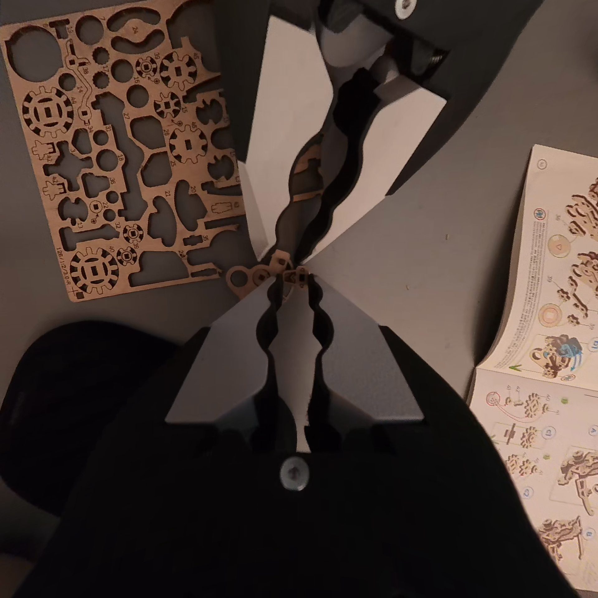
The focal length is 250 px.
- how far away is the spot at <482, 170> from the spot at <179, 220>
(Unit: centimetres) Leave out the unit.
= 19.9
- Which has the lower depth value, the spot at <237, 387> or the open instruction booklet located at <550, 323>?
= spot at <237, 387>
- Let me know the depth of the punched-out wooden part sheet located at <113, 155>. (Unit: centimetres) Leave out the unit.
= 15.8
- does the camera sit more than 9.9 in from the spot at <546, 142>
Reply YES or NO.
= NO
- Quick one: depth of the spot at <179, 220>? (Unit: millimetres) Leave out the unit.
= 159
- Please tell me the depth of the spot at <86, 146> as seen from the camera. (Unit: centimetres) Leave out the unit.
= 15.7
